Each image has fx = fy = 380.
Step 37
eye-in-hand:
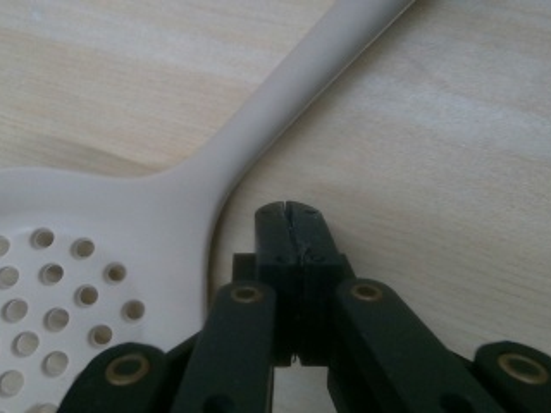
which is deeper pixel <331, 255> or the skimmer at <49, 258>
the skimmer at <49, 258>
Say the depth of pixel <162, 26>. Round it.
13 centimetres
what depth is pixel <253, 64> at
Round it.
12 centimetres
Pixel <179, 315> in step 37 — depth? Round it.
12 centimetres
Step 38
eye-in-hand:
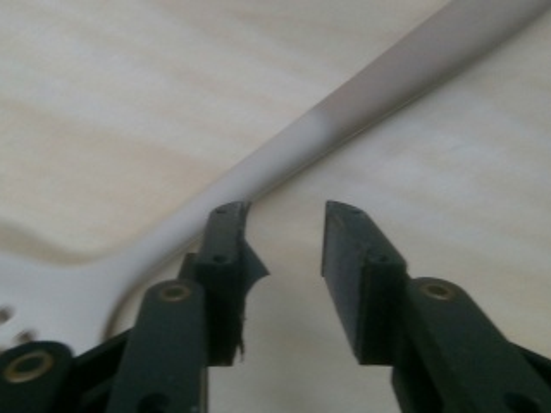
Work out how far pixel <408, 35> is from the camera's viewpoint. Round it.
16 centimetres
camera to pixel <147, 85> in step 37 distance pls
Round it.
13 centimetres
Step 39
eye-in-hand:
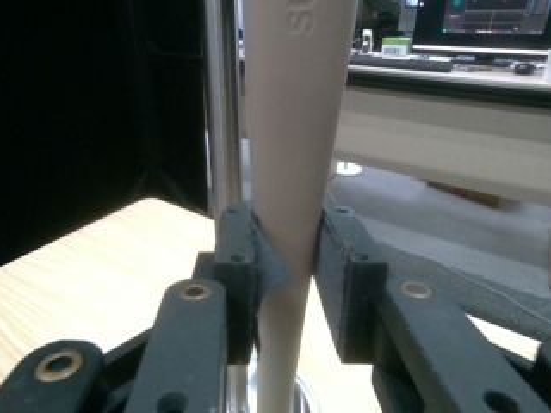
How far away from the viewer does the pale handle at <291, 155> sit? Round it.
8 centimetres
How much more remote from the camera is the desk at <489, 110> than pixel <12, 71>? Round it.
32 centimetres
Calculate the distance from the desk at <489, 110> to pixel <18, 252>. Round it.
181 centimetres
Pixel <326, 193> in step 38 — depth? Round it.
16 centimetres
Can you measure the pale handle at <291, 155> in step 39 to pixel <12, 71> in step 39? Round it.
137 centimetres
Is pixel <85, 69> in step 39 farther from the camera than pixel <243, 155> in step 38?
yes
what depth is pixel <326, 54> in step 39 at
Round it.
7 centimetres
